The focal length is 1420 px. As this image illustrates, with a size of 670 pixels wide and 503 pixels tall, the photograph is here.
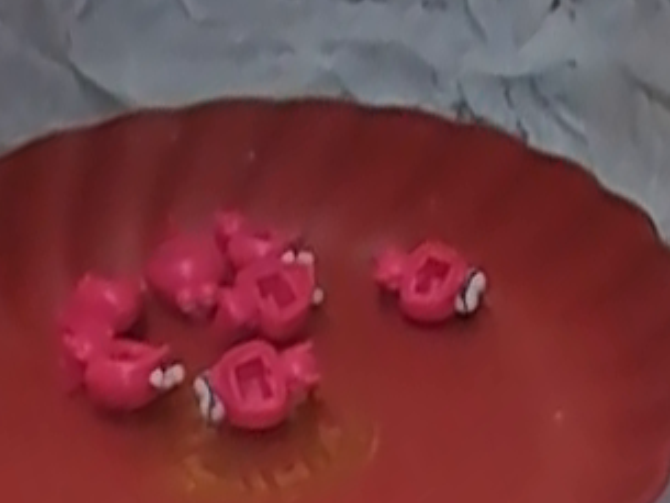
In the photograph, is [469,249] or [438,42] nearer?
[469,249]

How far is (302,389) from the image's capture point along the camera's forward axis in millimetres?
414

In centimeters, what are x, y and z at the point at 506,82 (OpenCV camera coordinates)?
(6.2, -6.1, 51.3)

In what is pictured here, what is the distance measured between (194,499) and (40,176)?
0.13 meters

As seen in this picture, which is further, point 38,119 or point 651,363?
point 38,119

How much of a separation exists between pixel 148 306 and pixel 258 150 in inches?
2.87

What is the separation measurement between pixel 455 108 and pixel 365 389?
0.13 m

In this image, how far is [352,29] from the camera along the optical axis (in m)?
0.52

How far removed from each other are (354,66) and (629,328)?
156mm

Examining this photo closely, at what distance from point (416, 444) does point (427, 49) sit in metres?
0.17

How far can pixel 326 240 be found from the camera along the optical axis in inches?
18.95

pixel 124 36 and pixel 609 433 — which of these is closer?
pixel 609 433

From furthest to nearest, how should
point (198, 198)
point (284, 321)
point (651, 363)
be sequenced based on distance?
1. point (198, 198)
2. point (284, 321)
3. point (651, 363)

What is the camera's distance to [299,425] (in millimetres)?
418

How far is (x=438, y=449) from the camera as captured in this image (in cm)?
41.0

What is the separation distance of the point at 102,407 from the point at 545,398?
132mm

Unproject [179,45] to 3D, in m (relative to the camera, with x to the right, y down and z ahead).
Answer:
(-0.057, -0.075, 0.520)

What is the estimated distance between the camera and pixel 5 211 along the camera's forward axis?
17.88 inches

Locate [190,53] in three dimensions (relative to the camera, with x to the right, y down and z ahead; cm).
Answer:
(-5.3, -7.2, 51.9)

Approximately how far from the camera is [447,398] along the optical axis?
1.426 feet

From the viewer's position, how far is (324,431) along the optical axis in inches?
16.45

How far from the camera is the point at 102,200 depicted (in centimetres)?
47.8

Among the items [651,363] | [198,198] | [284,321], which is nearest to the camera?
[651,363]
